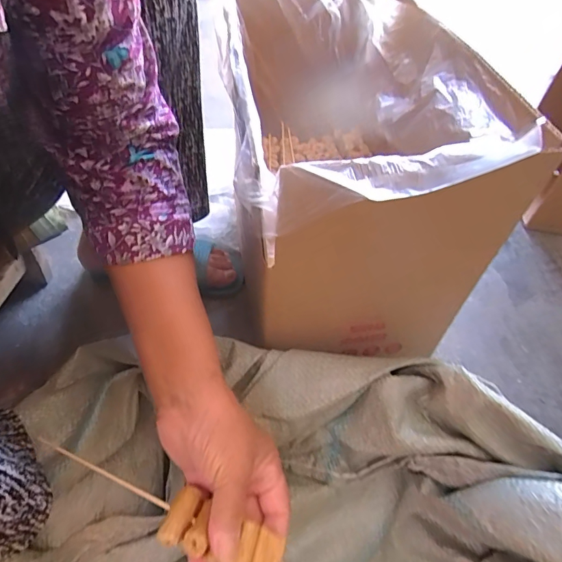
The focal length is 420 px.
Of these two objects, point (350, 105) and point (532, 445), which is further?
point (350, 105)

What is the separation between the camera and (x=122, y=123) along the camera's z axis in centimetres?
28.1

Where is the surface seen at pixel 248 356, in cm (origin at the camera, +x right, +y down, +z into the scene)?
(-3.2, 6.8, 37.8)

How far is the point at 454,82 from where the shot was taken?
395 millimetres

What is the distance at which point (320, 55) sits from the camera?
1.721ft

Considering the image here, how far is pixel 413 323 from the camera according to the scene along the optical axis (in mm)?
419

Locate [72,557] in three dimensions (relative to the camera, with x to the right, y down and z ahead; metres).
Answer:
(-0.179, 0.236, 0.344)

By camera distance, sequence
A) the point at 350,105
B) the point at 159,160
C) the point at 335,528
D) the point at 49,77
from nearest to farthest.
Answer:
1. the point at 49,77
2. the point at 159,160
3. the point at 335,528
4. the point at 350,105

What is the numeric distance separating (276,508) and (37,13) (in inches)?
13.93

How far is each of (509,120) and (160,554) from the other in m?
0.442

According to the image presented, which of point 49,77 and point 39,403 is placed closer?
point 49,77

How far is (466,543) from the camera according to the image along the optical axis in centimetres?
40.0

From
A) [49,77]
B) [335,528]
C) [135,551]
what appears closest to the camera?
[49,77]

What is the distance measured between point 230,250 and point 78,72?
43.1cm

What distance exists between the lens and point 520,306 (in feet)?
2.100

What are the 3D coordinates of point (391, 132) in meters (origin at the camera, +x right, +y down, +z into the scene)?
(0.118, -0.162, 0.461)

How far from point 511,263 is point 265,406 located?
52.7cm

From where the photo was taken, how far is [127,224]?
299mm

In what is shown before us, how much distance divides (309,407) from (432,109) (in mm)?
288

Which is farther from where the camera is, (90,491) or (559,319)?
(559,319)

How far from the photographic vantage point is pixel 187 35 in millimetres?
409

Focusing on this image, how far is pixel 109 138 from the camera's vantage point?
28.6cm

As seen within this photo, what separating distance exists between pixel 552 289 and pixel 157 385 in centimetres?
63.1
